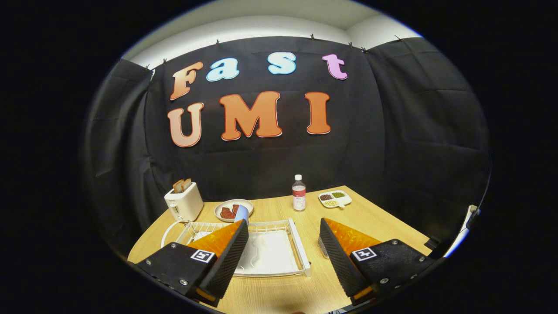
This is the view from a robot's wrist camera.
> Quick one: the white toaster near column 183, row 204 or the divided snack dish near column 335, row 199, which is farther out from the camera?
A: the divided snack dish
B: the white toaster
A: the divided snack dish
> I wonder if pixel column 390, row 192 is further away from the camera than pixel column 274, row 247.
A: No
B: Yes
B: Yes
> Tell me the distance between the camera and pixel column 245, row 94.
A: 8 cm
B: 34 cm
C: 69 cm
D: 16 cm
C: 69 cm
> I want to know how far pixel column 314, row 214 is from the camera.
A: 112 cm
B: 57 cm
C: 431 cm
D: 219 cm
B: 57 cm
